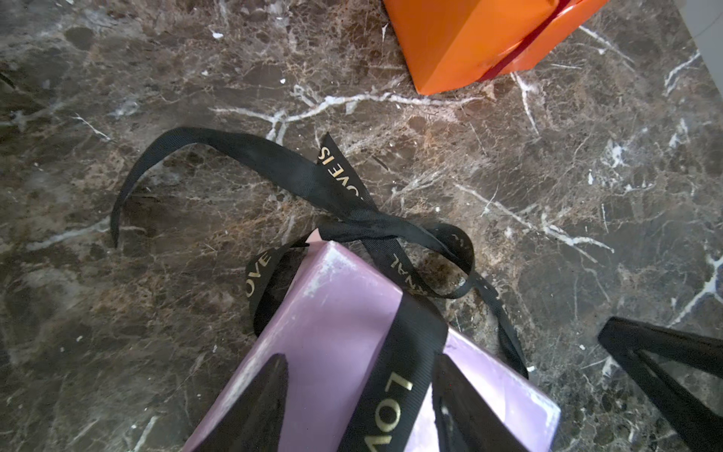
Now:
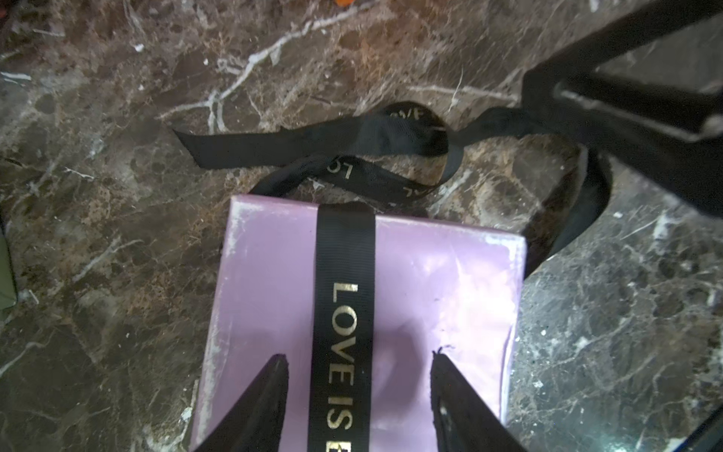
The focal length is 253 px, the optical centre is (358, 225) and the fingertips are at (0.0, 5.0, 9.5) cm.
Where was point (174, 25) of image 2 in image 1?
[262, 34]
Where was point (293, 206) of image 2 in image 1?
[382, 280]
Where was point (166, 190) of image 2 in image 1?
[195, 186]
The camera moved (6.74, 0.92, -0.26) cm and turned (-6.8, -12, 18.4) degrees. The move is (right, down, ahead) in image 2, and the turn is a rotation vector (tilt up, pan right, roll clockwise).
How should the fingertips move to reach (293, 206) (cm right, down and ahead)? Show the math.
Same point in image 1: (382, 280)
Lens distortion: small
Without the rotation = (382, 280) rotated by (6.8, 12, -18.4) degrees = (448, 232)
Parallax in x = 448 - 293 = 155 px
Pixels from centre = 448 - 358 = 90 px
Depth = (focal length * move right - pixels from centre * move ahead) / parallax = (253 * 6.74 - 90 * (-0.26)) / 155 = (1705.22 - (-23.4)) / 155 = 1728.62 / 155 = 11.2 cm
Right of the camera = (x - centre x) * depth / focal length = (293 - 358) * 11.2 / 253 = -2.9 cm
Down from the camera = (y - centre y) * depth / focal length = (206 - 225) * 11.2 / 253 = -0.8 cm
Offset = (right, down, depth) - fingertips = (-2.9, -0.8, 11.2) - (0.0, 5.0, 9.5) = (-2.9, -5.8, 1.7) cm
Would closing now pinch that exact spot? no
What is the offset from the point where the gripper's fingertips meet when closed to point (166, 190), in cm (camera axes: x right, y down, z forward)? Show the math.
Same point in image 1: (195, 186)
Lens distortion: small
Without the rotation = (195, 186) rotated by (6.8, 12, -18.4) degrees = (252, 202)
Parallax in x = 252 - 166 = 86 px
Pixels from centre = 252 - 358 = -106 px
Depth = (focal length * move right - pixels from centre * move ahead) / parallax = (253 * 6.74 - (-106) * (-0.26)) / 86 = (1705.22 - 27.56) / 86 = 1677.66 / 86 = 19.5 cm
Right of the camera ≈ -14.8 cm
Down from the camera ≈ -2.5 cm
Offset = (right, down, depth) - fingertips = (-14.8, -2.5, 19.5) - (0.0, 5.0, 9.5) = (-14.8, -7.5, 10.0) cm
Would closing now pinch that exact spot? no
